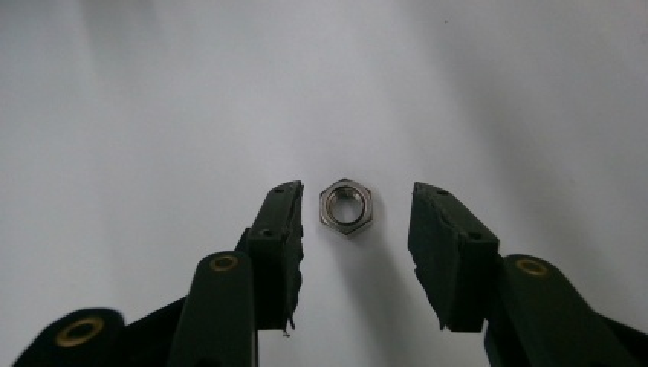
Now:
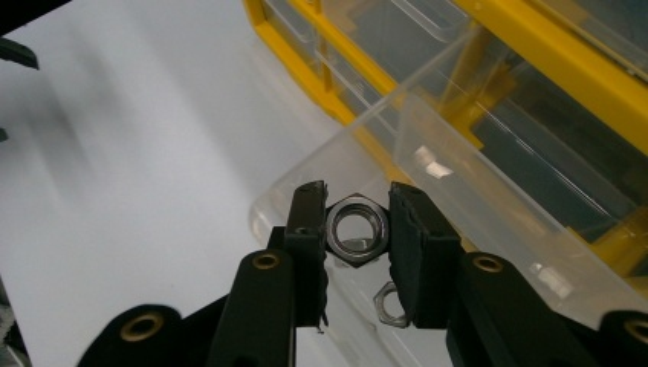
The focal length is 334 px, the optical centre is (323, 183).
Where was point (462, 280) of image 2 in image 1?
on the gripper
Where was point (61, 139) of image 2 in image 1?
out of view
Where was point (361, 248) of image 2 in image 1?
moved
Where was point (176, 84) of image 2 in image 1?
out of view
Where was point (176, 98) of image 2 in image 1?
out of view
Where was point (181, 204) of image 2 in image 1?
[323, 126]
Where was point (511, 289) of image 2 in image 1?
on the gripper
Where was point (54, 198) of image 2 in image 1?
[80, 60]
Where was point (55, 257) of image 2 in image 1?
[58, 173]
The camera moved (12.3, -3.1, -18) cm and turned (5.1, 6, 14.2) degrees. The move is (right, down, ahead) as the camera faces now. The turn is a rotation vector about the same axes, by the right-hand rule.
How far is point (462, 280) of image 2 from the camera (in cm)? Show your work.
Match in image 1: it moves with the camera, so can't triangulate
Estimated depth ≈ 7.0 cm
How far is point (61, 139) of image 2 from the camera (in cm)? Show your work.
Match in image 1: out of view, so can't triangulate
Estimated depth ≈ 37.7 cm
